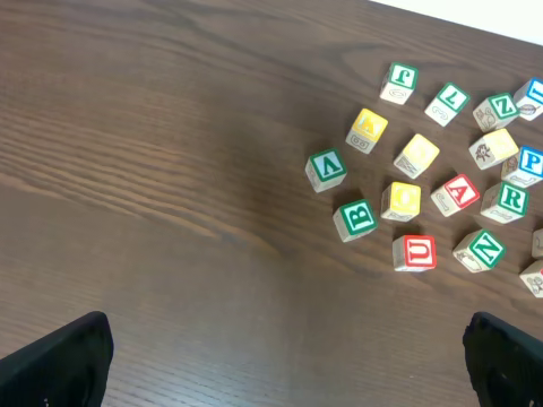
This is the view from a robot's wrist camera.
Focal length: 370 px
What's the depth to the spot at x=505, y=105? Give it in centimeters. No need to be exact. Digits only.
40
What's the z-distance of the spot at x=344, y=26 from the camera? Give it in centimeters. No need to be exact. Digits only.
46
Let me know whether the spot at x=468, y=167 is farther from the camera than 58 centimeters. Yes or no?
no
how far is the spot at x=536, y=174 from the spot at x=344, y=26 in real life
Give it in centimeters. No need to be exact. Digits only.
28
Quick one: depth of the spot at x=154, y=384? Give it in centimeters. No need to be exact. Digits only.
32
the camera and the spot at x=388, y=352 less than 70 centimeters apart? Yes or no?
yes
